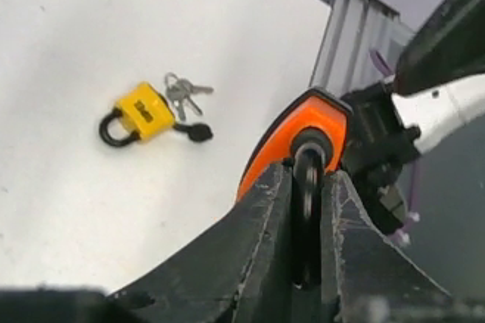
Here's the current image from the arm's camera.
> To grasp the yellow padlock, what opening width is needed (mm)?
45 mm.
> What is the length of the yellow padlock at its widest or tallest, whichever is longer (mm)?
64 mm.
